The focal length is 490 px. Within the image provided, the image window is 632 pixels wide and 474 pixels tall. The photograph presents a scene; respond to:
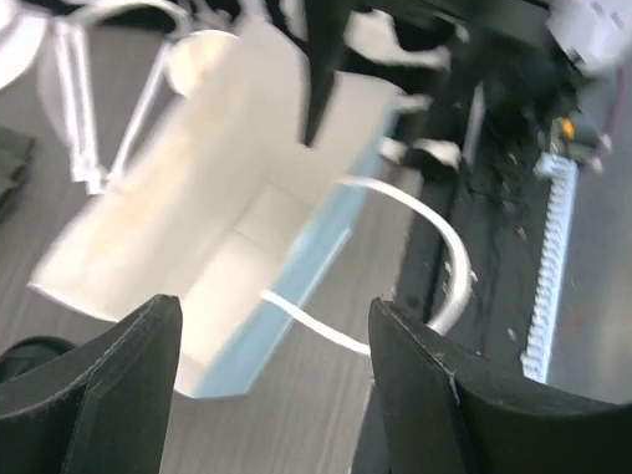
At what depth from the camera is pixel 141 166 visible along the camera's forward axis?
290 mm

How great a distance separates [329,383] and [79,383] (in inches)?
17.39

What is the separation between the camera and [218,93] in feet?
1.071

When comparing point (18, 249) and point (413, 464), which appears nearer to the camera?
point (413, 464)

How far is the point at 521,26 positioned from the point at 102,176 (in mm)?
494

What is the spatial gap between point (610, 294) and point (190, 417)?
1.513 ft

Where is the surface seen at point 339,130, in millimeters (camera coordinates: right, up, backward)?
(17, 80, -369)

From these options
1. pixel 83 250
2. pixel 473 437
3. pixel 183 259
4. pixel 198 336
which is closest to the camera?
pixel 473 437

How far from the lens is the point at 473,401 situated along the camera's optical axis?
2.88 inches

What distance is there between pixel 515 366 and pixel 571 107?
0.853 ft

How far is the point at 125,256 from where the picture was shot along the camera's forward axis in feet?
1.011

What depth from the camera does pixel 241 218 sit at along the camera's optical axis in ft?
1.792

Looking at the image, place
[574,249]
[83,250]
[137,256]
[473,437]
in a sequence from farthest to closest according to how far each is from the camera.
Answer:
[574,249], [137,256], [83,250], [473,437]

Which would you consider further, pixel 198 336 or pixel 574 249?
pixel 574 249

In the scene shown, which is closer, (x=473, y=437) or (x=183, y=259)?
(x=473, y=437)

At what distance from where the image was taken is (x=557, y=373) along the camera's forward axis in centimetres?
51.0

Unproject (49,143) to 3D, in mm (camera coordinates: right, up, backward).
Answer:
(-318, 111, -562)

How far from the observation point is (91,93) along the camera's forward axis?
585 mm

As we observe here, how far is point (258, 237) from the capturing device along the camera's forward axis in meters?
0.541

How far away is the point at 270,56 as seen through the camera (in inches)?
12.73

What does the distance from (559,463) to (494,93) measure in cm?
55.6

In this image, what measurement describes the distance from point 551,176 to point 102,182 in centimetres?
51.7

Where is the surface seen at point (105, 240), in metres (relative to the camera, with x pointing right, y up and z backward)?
(-0.125, -0.002, -0.283)
